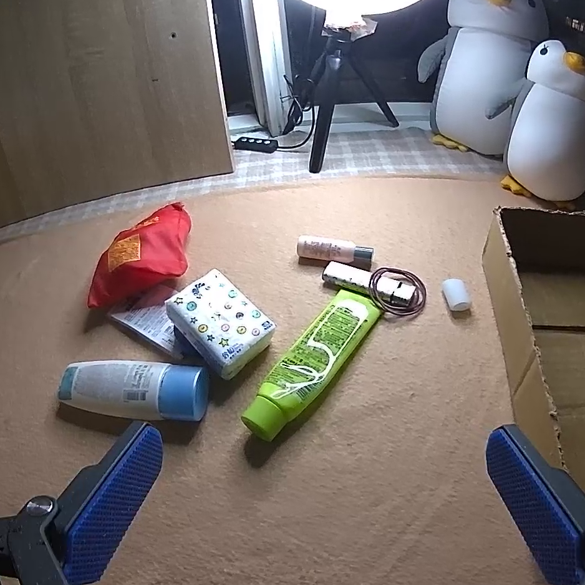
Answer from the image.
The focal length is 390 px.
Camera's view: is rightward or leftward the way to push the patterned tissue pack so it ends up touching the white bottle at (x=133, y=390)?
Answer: leftward
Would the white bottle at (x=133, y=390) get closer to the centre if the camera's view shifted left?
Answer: yes
